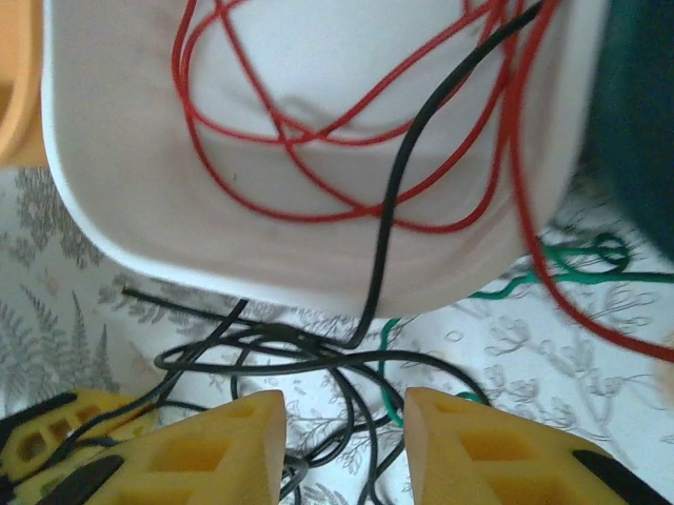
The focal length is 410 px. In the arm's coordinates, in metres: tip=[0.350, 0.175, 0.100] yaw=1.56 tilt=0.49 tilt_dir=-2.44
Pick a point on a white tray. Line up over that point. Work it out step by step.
White tray: at (134, 184)
Spot straight below the gripper: (409, 322)
Error right in the image ≈ -0.101 m
Error up in the image ≈ 0.059 m
Image right, in the arm's axes = (cos(yaw), sin(yaw)) = (cos(1.56), sin(1.56)) = (0.011, 1.000)
Image up, in the arm's axes = (-sin(yaw), cos(yaw)) = (-1.000, 0.011)
Move = error right × image right + error up × image up = -0.101 × (0.011, 1.000) + 0.059 × (-1.000, 0.011) = (-0.060, -0.100) m
Goal = tip + move = (0.350, 0.175) + (-0.060, -0.100) = (0.290, 0.075) m
Length of the move = √((-0.060)² + (-0.100)²) = 0.117 m
Lined up to begin with (within 0.02 m)? 0.117 ≥ 0.02, so no
